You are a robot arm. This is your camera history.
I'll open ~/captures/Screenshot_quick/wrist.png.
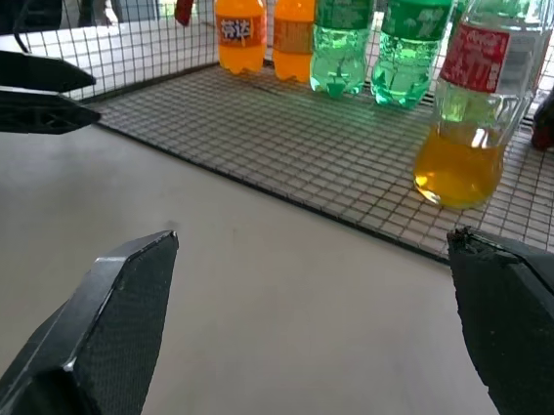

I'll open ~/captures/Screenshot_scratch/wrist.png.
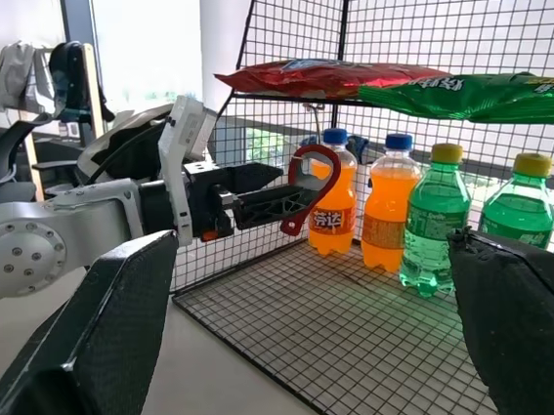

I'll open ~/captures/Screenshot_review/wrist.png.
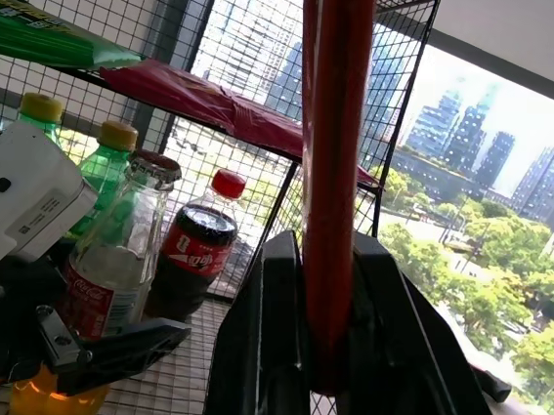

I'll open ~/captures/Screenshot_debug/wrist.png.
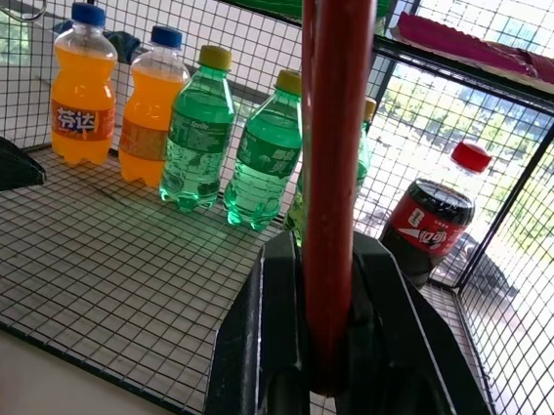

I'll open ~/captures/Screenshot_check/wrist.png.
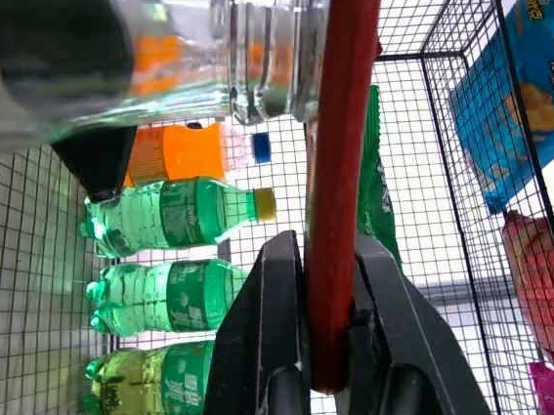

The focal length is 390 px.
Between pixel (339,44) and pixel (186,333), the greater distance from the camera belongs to pixel (186,333).
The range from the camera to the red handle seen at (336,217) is 6 cm.
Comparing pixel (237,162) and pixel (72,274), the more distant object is pixel (237,162).
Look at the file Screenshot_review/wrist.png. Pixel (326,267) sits 6 cm from the camera.
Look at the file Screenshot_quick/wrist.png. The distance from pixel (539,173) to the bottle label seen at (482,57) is 14 cm.
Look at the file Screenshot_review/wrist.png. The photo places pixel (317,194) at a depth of 6 cm.
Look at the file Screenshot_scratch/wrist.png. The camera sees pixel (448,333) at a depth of 36 cm.
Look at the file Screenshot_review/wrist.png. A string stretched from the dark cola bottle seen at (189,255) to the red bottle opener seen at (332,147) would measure 30 cm.
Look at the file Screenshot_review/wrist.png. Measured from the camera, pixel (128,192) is 23 cm away.
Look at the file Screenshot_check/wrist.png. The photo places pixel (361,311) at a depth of 7 cm.
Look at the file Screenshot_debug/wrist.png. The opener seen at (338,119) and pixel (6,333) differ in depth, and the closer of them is the opener seen at (338,119).
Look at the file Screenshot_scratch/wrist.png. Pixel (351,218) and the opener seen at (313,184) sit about 16 cm from each other.
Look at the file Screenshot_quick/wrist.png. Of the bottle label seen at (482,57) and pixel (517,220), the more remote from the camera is pixel (517,220).
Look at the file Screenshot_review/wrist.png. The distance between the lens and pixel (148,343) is 22 cm.
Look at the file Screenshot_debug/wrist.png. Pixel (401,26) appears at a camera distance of 18 cm.
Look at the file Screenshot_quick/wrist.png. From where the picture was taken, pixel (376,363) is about 16 cm away.
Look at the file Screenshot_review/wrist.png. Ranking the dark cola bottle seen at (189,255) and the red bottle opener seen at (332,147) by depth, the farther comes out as the dark cola bottle.
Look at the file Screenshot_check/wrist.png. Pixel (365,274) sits 7 cm from the camera.
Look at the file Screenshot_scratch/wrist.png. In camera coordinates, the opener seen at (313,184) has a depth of 35 cm.
